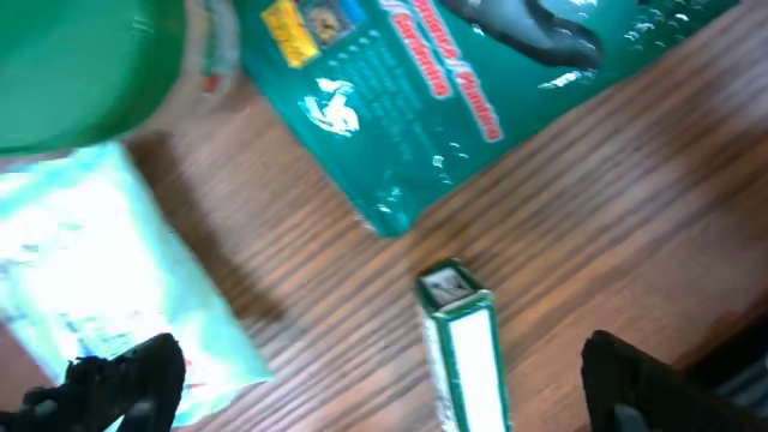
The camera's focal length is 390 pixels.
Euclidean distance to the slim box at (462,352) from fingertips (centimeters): 9
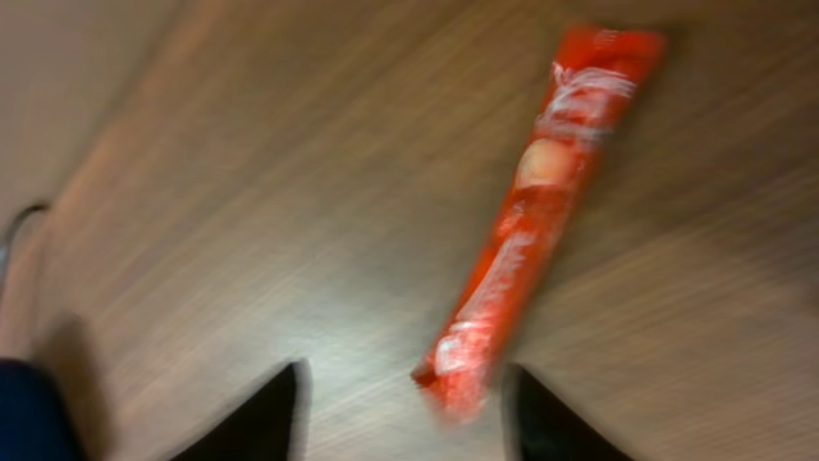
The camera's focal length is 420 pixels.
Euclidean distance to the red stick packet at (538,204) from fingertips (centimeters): 9
